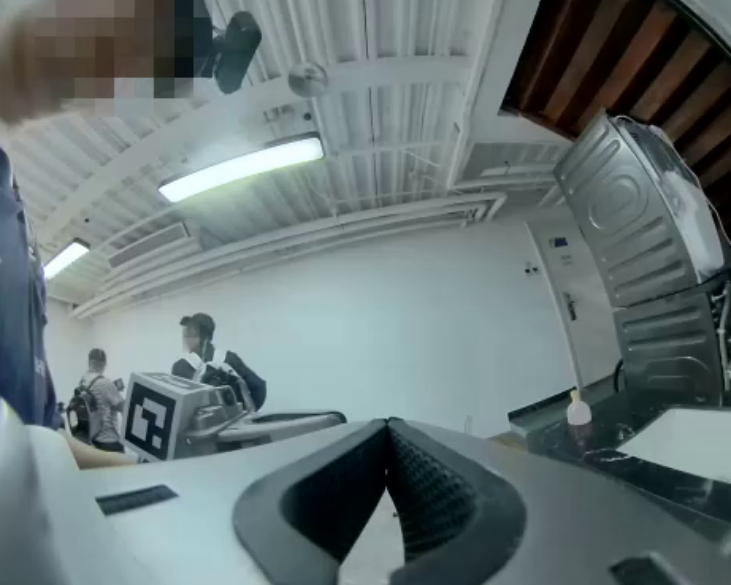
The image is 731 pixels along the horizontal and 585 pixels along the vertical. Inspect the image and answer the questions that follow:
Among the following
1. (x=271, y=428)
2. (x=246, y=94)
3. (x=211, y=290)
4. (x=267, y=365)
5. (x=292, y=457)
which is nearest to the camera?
(x=292, y=457)

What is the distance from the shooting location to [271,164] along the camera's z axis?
1.467 meters

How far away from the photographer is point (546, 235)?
8.080 feet

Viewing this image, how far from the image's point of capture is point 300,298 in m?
2.586

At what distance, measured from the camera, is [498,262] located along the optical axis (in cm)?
244.1

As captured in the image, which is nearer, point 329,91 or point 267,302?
point 329,91

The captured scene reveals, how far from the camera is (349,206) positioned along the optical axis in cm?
251.9

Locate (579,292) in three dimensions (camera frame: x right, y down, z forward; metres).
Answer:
(2.556, -0.012, 2.228)

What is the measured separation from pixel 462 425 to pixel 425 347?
2.889 ft

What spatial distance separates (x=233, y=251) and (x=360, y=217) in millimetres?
1369

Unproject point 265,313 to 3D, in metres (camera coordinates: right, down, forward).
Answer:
(-1.119, 0.227, 2.597)

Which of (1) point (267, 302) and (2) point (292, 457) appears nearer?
(2) point (292, 457)

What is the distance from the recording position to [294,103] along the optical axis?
138.1 centimetres

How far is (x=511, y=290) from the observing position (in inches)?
92.28

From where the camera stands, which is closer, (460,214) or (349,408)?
(349,408)

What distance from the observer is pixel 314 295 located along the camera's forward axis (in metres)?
2.574

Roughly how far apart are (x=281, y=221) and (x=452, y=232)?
1.909m

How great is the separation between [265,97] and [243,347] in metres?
2.366

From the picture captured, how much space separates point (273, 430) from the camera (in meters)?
0.187

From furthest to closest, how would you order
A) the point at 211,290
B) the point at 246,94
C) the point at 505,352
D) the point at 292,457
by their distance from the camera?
1. the point at 211,290
2. the point at 505,352
3. the point at 246,94
4. the point at 292,457

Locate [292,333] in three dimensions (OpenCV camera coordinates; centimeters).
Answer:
(-78.2, 43.7, 250.3)

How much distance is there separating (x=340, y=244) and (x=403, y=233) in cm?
72.7

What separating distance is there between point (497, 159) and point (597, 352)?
2.515 meters
